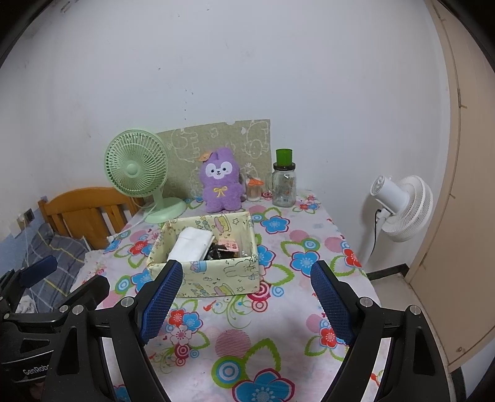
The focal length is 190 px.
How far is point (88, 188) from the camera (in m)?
0.69
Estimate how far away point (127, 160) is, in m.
0.45
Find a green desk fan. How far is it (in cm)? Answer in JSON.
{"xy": [136, 158], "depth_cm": 45.5}
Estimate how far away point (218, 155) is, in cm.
64.7
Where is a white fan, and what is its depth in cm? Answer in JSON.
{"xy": [408, 200], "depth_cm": 53.5}
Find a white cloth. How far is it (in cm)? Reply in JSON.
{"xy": [193, 243], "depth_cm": 34.8}
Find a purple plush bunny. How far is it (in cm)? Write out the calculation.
Position in the image: (219, 173)
Edge pixels: (202, 183), (238, 177)
Size in the image = √((238 − 202)² + (183 − 177)²) = 36 px
Physical size ≈ 12.2 cm
Distance from the camera = focal length × physical size / size in the image = 190 × 12.2 / 36 = 64.4 cm
